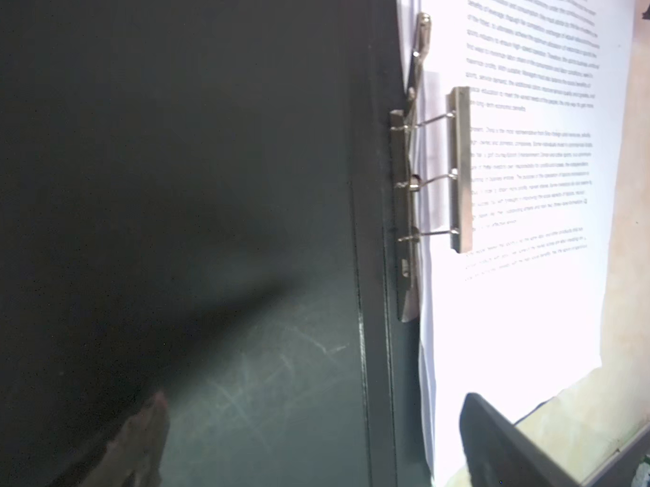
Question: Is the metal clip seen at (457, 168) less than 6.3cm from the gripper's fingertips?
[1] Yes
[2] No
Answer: 2

